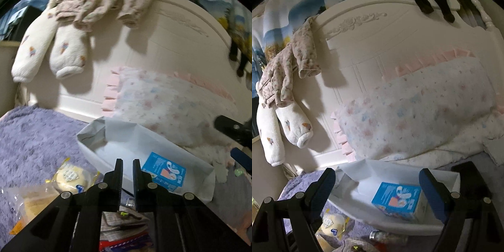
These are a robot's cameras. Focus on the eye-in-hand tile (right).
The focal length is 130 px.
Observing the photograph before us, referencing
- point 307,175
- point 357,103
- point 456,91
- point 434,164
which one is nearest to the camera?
point 456,91

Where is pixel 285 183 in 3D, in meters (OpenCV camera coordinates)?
(-0.630, 0.373, 0.600)

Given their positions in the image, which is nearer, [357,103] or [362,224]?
[362,224]

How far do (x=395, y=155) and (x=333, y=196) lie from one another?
0.765ft

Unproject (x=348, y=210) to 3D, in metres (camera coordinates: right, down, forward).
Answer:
(-0.073, 0.203, 0.245)

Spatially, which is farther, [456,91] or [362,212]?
[456,91]

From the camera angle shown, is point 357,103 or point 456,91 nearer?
point 456,91

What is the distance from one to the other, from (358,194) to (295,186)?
1.369ft

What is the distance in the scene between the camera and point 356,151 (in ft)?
1.346

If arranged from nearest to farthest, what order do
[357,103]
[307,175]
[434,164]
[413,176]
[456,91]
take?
[413,176]
[456,91]
[434,164]
[357,103]
[307,175]

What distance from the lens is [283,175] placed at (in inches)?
24.13

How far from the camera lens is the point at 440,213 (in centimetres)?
5.8

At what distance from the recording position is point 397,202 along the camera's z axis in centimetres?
20.9

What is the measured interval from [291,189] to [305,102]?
1.491ft

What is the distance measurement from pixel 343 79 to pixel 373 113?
21.1cm

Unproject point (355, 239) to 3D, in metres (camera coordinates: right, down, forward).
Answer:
(-0.049, 0.238, 0.178)

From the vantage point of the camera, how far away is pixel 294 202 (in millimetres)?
56

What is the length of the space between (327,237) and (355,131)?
32.6 centimetres

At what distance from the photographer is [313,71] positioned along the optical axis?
1.267 ft

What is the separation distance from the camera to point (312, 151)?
0.584 metres

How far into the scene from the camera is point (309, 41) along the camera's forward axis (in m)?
0.347

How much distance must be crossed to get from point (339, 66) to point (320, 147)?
0.390m

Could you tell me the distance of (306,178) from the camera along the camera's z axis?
53.9 centimetres
